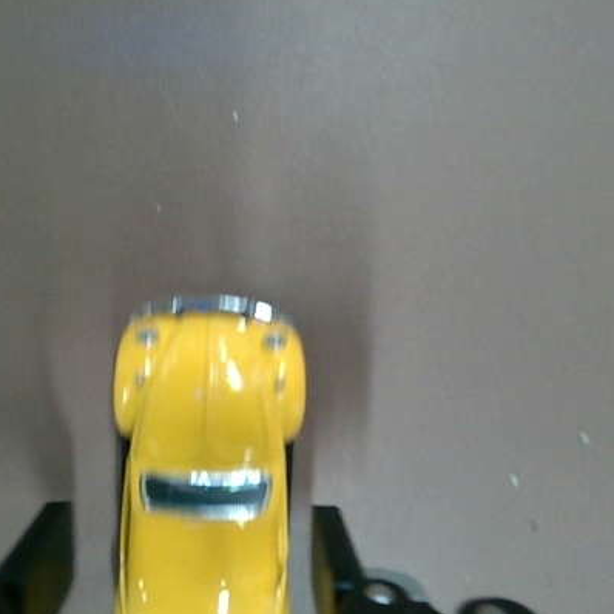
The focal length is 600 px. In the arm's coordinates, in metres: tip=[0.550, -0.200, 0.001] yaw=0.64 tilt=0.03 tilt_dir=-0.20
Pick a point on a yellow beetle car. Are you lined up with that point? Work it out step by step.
Yellow beetle car: at (209, 514)
Spot straight below the gripper: (195, 532)
Offset right in the image ≈ 0.004 m
Offset up in the image ≈ 0.021 m
Image right, in the arm's axes = (cos(yaw), sin(yaw)) = (cos(0.64), sin(0.64)) = (0.802, 0.597)
Image up, in the arm's axes = (-sin(yaw), cos(yaw)) = (-0.597, 0.802)
Move = offset right · image right + offset up · image up = 0.004 · (0.802, 0.597) + 0.021 · (-0.597, 0.802) = (-0.009, 0.019) m
Goal = tip + move = (0.550, -0.200) + (-0.009, 0.019) = (0.541, -0.181) m
Distance to move = √((-0.009)² + 0.019²) = 0.021 m
Lined up (within 0.02 m)? 0.021 ≥ 0.02, so no
